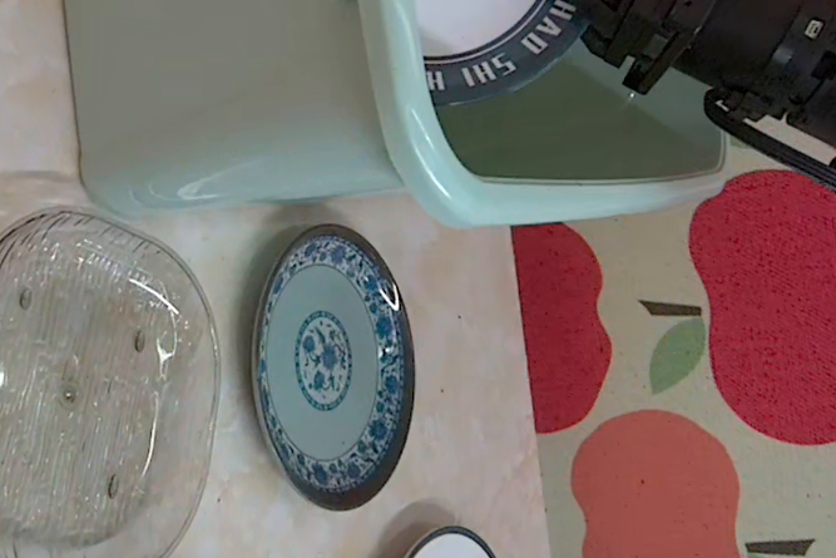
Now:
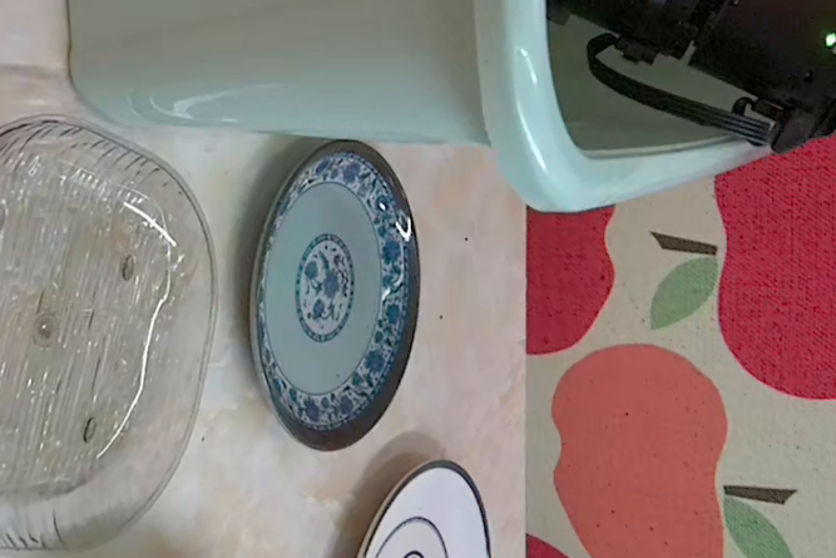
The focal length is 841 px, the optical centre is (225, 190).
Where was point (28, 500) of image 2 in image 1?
[61, 548]
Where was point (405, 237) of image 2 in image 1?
[396, 313]
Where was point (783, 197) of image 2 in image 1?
[753, 253]
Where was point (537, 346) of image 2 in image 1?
[547, 423]
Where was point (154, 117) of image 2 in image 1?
[152, 203]
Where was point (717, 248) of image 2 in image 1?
[701, 309]
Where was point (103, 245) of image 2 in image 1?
[117, 320]
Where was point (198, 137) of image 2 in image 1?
[194, 224]
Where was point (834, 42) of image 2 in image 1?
moved
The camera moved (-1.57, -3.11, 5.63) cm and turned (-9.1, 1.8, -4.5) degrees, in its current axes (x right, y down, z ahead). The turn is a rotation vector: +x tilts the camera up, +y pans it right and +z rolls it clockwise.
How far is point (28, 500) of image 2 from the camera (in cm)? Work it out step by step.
In image 1: (61, 548)
Lens distortion: small, but non-square pixels can throw off triangulation
Estimated depth ≈ 31.9 cm
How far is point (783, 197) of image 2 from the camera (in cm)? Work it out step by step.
In image 1: (753, 253)
Lens distortion: small
Without the rotation = (753, 253) rotated by (9.1, -1.8, 4.5) degrees = (714, 159)
Shift in x = 714 − 783 = -69 px
Pixels from centre = 714 − 225 = 489 px
Depth = (focal length × move right − pixels from centre × move ahead) / shift = (841 × (-1.57) − 489 × 5.63) / (-69) = (-1320.37 − 2753.07) / (-69) = -4073.44 / (-69) = 59.0 cm
